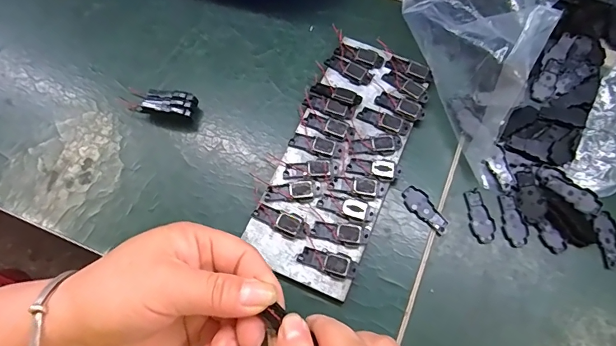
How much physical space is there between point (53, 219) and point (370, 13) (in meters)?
0.299

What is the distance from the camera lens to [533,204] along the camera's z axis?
11.70 inches

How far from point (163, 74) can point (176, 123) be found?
4.9 centimetres

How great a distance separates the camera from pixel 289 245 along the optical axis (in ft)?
0.928

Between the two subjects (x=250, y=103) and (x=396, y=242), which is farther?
(x=250, y=103)

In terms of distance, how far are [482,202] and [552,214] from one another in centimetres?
4.6

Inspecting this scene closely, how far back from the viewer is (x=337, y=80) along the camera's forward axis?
33.2 cm

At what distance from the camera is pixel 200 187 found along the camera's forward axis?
303 millimetres

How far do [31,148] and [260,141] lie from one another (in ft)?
0.554

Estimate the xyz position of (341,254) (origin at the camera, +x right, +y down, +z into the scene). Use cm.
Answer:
(2.2, 5.4, 27.8)

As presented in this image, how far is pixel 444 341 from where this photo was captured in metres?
0.269

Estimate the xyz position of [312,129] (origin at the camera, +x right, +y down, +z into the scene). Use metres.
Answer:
(0.003, -0.032, 0.313)

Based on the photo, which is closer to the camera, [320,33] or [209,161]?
[209,161]

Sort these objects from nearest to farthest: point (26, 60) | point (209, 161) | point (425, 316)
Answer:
1. point (425, 316)
2. point (209, 161)
3. point (26, 60)

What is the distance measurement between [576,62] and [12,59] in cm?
46.1

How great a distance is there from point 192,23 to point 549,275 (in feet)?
1.105

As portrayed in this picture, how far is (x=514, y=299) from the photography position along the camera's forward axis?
0.916 ft

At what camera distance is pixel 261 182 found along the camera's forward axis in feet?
0.996

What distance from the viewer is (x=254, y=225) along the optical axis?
28.8cm

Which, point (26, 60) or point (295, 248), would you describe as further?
point (26, 60)

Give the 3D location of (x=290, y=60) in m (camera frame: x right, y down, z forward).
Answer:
(-0.014, -0.093, 0.346)

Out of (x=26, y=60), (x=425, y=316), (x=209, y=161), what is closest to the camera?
(x=425, y=316)

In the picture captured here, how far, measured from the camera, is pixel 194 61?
1.130ft
